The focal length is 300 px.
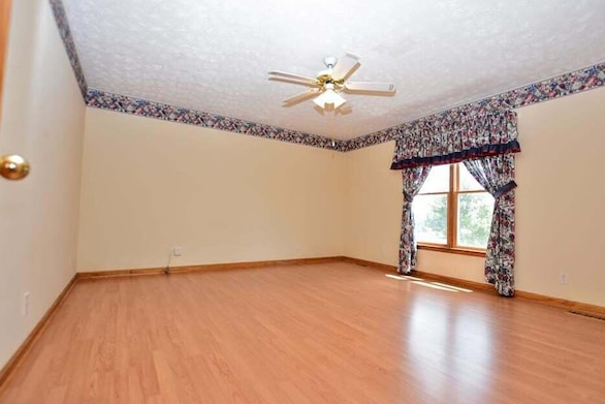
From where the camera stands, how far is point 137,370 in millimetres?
1877

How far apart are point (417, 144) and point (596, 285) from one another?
2.86 meters

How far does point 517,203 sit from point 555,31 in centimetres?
198

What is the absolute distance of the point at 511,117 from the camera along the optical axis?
3.80 metres

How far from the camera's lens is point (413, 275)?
16.3 ft

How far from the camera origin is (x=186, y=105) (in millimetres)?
4748

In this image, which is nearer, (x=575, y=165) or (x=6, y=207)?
(x=6, y=207)

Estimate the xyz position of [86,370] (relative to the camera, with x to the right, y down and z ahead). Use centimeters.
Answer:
(-130, 102, 186)

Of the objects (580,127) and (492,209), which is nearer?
(580,127)

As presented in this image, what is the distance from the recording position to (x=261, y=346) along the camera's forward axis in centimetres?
223

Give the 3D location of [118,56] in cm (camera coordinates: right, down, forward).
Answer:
(-196, -155, 333)

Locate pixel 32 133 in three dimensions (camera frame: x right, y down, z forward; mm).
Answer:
(-1768, -446, 2052)

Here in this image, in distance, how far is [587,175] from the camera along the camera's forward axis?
321cm

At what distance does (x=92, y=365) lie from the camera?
6.31 ft

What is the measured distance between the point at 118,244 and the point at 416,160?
15.4ft

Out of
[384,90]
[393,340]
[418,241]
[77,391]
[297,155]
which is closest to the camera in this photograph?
[77,391]

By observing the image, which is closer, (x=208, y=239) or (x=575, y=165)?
(x=575, y=165)

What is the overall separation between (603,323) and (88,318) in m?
4.76

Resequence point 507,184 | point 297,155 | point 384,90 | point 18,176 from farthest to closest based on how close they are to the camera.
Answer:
point 297,155
point 507,184
point 384,90
point 18,176

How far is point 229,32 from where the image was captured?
2.77 m

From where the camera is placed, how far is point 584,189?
3224 mm

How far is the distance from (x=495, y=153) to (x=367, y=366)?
336cm

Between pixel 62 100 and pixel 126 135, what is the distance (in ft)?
5.58
